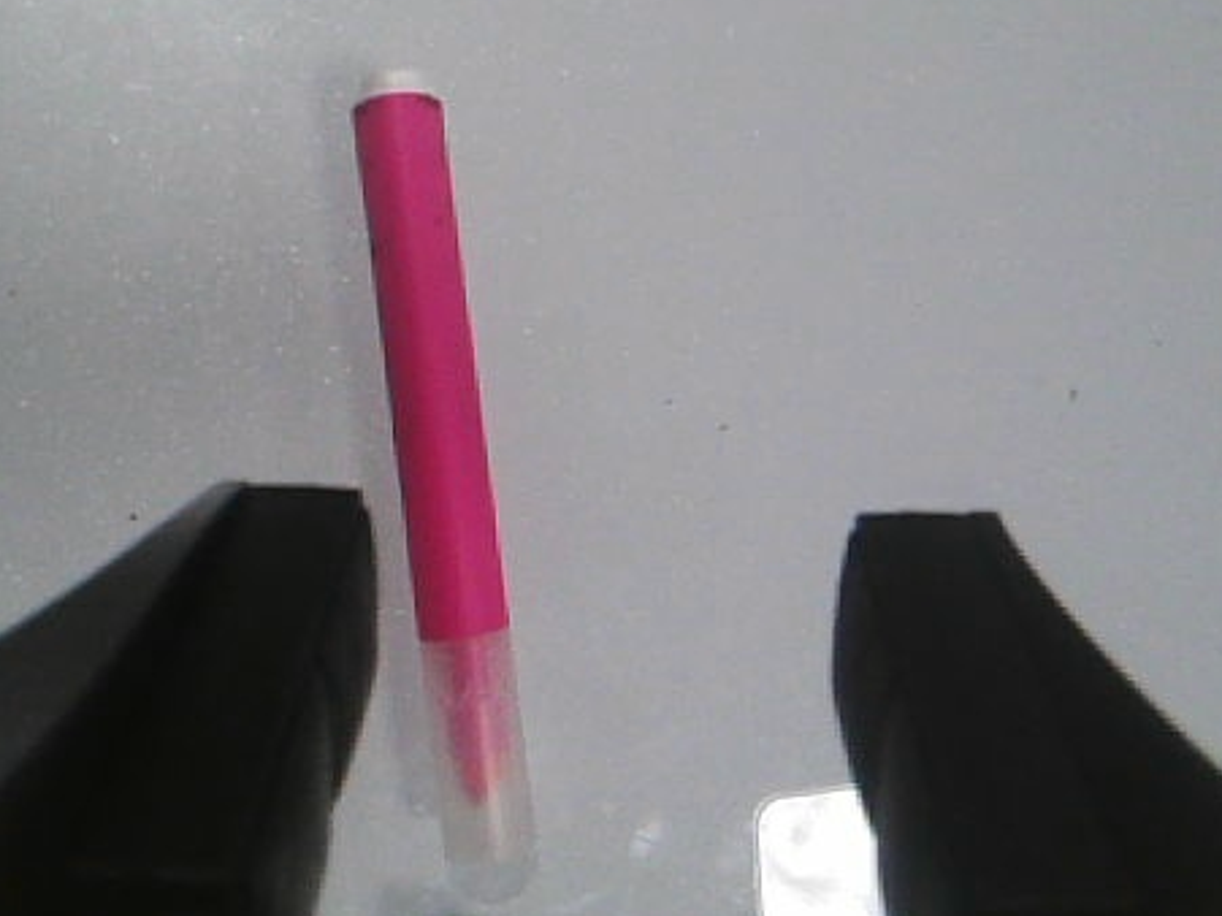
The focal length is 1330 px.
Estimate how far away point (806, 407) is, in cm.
25.3
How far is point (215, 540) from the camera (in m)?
0.104
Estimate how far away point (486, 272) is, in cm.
24.4
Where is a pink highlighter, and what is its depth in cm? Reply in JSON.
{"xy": [402, 150], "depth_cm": 22.9}
